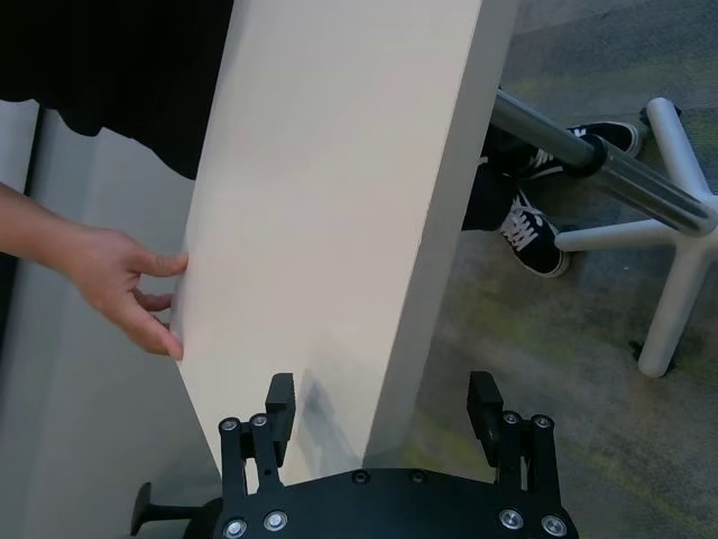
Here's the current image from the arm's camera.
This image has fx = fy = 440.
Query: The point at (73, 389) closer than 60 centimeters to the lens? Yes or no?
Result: no
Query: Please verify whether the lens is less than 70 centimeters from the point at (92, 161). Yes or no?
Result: no
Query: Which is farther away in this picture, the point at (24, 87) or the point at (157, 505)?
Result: the point at (157, 505)
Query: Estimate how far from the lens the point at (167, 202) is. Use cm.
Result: 128.7 centimeters
